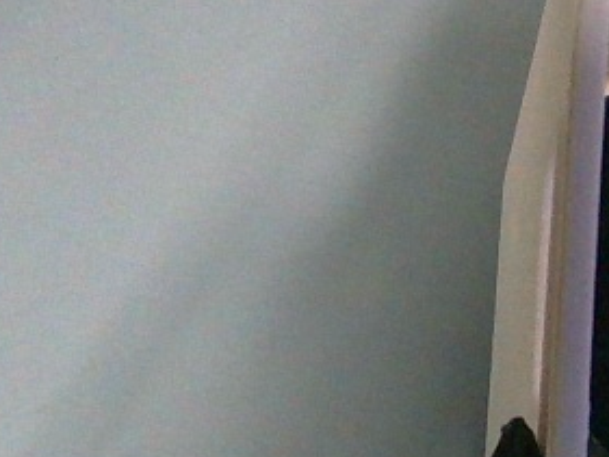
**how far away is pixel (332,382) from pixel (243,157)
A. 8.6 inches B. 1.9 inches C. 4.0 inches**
C. 4.0 inches

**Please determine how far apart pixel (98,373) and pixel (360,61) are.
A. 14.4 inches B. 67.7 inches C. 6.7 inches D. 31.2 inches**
C. 6.7 inches

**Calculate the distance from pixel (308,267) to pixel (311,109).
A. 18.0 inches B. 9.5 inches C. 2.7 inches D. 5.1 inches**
C. 2.7 inches

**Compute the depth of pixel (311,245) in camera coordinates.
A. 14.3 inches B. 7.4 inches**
A. 14.3 inches

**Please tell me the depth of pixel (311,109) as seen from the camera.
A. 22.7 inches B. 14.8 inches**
B. 14.8 inches

